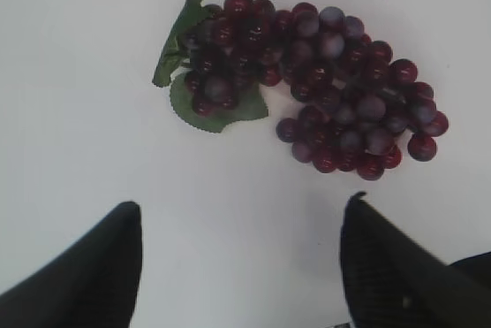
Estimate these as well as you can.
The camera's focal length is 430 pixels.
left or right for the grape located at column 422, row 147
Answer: Right.
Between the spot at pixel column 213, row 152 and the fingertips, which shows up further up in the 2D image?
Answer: The spot at pixel column 213, row 152.
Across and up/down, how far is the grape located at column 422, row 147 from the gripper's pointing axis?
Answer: 0.122 m right, 0.049 m down.
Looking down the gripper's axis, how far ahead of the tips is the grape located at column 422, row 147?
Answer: 0.162 m.
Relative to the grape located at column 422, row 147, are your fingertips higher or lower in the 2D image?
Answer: Lower.
